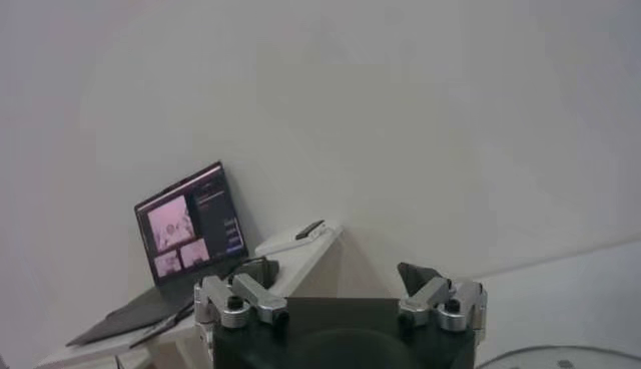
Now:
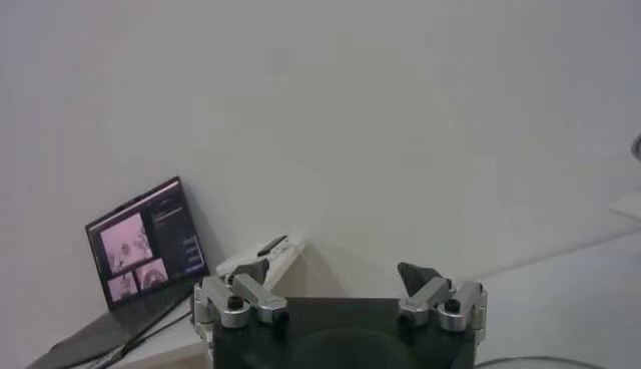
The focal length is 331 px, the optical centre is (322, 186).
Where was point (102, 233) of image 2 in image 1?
[149, 213]
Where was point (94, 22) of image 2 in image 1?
[145, 14]
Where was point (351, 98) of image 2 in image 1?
[390, 86]
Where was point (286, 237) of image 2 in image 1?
[323, 221]
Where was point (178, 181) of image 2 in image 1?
[220, 166]
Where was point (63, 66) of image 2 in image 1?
[116, 56]
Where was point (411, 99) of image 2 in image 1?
[451, 87]
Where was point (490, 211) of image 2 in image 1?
[530, 201]
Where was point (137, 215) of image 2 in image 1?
[181, 197]
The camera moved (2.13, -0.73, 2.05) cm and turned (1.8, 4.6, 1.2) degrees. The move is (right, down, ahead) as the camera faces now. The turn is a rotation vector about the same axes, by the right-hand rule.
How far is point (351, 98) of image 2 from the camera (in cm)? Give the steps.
Match in image 1: (390, 86)
Lens distortion: small
With the camera's turn undone = (390, 86) rotated by (-1.8, -4.6, -1.2) degrees = (360, 97)
Shift in x = 360 − 351 = 9 px, too small to triangulate
Estimated depth ≈ 64.9 cm
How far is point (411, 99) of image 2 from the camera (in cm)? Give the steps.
Match in image 1: (451, 87)
Lens distortion: small
With the camera's turn undone = (451, 87) rotated by (-1.8, -4.6, -1.2) degrees = (418, 98)
Shift in x = 418 − 411 = 7 px, too small to triangulate
Estimated depth ≈ 61.8 cm
